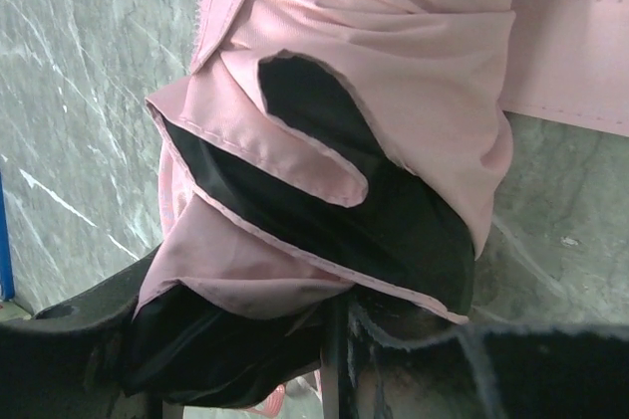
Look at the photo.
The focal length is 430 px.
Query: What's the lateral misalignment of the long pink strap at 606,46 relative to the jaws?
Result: Looks like 8 centimeters right.
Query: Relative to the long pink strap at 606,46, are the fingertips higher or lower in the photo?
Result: In the photo, the fingertips appear lower than the long pink strap at 606,46.
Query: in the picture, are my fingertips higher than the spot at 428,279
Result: Yes.
